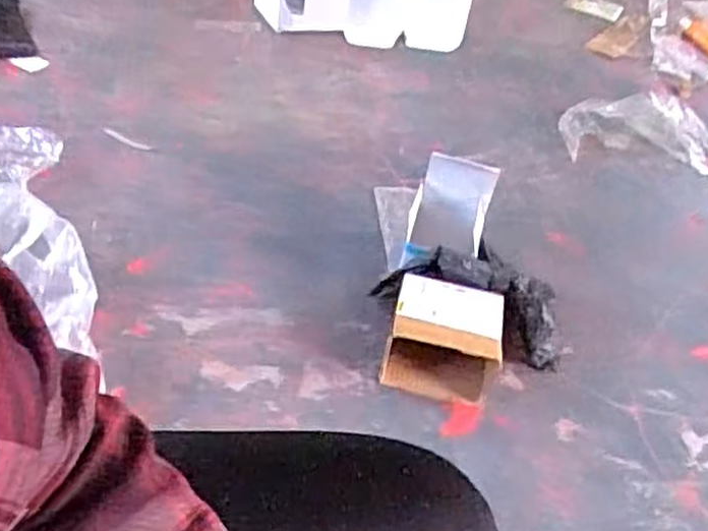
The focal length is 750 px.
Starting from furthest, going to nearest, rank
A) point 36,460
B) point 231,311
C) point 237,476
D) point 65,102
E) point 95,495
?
point 65,102, point 231,311, point 237,476, point 95,495, point 36,460

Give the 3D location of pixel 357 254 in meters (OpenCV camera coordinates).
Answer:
(0.005, -0.017, 1.153)

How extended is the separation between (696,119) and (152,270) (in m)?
1.052

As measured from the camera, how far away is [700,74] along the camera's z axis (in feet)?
5.068

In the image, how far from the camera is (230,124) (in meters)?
1.347

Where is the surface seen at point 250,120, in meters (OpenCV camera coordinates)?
(-0.191, -0.268, 1.373)

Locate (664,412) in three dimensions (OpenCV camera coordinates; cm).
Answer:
(39.7, 18.8, 98.7)

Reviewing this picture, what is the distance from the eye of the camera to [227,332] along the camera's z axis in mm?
1005

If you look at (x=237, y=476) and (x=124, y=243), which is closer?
(x=237, y=476)

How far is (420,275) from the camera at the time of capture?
0.976 metres

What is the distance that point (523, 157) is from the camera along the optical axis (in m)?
1.339

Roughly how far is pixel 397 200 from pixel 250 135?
32.0 centimetres

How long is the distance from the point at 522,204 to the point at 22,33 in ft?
3.768

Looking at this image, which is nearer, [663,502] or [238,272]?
[663,502]

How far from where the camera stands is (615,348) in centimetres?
106.8

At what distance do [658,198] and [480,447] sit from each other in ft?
2.139

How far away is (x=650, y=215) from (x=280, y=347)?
2.314ft

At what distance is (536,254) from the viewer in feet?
3.852

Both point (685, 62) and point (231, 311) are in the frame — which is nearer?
point (231, 311)

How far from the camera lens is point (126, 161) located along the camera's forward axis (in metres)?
1.258

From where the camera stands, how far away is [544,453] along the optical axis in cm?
92.4

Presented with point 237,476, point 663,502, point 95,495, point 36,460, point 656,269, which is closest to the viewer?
point 36,460

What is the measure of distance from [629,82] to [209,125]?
84.1 centimetres
